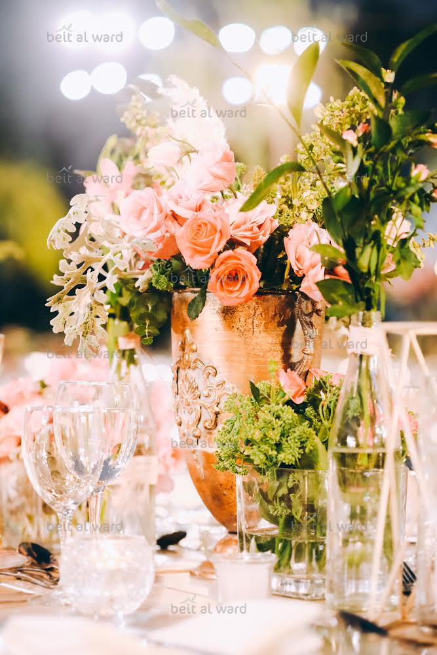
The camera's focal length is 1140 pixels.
the flower arrangement near (171,228) span across (meters) ... 0.287
width of the clear drinking glass near (107,403) (meters) ... 0.082
the wine glass near (56,462) grip opening (meters) ... 0.075
the copper vase near (230,370) width, estimated (meters) ... 0.140
the tealight holder near (244,575) est. width (meters) ... 0.048
true distance the clear drinking glass near (107,403) to the flower arrangement near (171,228) (meters) ... 0.192
true distance the tealight holder near (244,575) to the wine glass near (56,462) (meters) ... 0.215
depth to the wine glass near (56,462) (meters) ... 1.059
